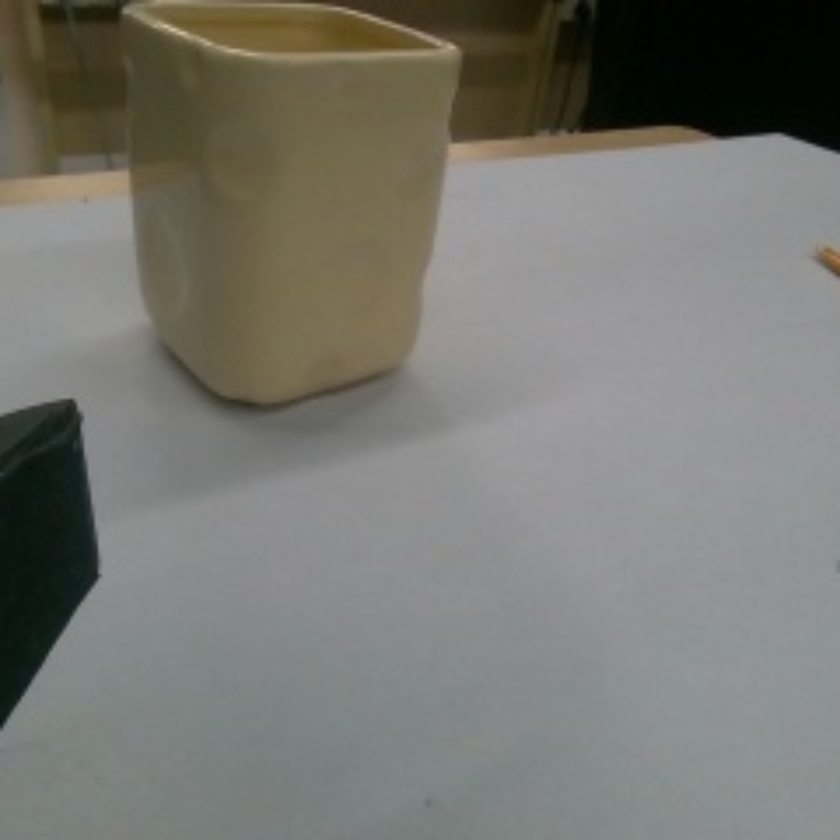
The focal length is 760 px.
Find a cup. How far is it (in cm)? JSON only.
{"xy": [285, 194], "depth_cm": 20.6}
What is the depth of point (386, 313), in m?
0.254
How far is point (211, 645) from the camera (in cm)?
17.9
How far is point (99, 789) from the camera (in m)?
0.149
